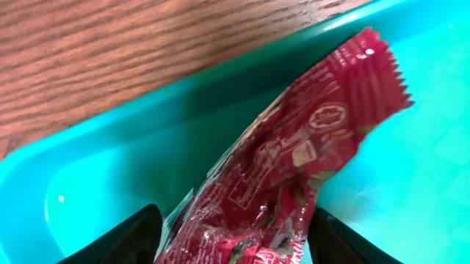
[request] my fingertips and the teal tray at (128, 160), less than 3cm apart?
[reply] no
